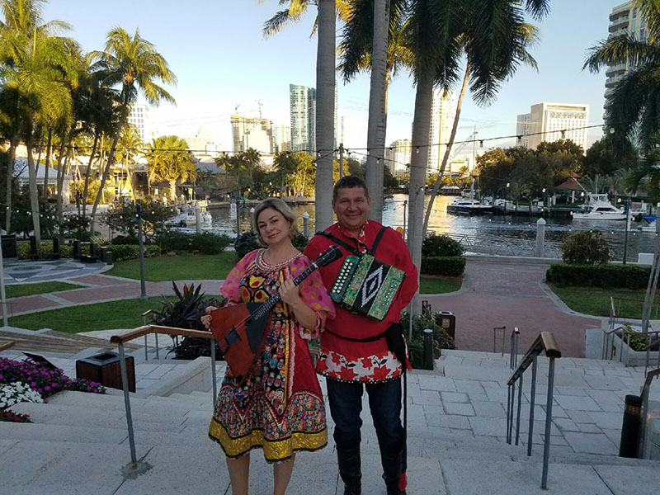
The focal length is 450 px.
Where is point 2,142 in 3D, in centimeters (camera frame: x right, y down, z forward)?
(-1685, -542, 2331)

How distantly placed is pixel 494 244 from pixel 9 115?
27.4m

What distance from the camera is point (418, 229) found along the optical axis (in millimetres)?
10047

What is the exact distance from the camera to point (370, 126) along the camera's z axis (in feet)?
30.1

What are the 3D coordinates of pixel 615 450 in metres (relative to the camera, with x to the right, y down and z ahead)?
(2.76, 1.96, 4.37)

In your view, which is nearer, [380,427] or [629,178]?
[380,427]

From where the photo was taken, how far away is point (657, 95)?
619 inches

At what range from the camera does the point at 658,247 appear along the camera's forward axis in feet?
27.7

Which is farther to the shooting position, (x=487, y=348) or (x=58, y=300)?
(x=58, y=300)

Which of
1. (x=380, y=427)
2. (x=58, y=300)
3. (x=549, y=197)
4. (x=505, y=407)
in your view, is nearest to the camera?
(x=380, y=427)

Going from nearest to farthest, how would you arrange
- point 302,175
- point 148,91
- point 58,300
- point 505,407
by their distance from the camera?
1. point 505,407
2. point 58,300
3. point 148,91
4. point 302,175

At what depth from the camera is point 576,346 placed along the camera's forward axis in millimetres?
9844

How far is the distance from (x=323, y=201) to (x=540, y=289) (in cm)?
956

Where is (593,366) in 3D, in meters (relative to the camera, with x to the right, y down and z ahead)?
(4.41, 1.99, 7.57)

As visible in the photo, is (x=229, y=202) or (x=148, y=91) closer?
(x=148, y=91)

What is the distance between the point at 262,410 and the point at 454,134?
54.2 feet

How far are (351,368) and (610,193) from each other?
2380 inches

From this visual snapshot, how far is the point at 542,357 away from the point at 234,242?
50.0 ft

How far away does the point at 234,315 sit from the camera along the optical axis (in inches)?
83.4

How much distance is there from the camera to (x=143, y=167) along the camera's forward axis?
79.6 m

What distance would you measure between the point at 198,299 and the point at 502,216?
171 feet

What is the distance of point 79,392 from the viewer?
4.52 m

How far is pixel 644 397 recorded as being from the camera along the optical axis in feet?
12.8
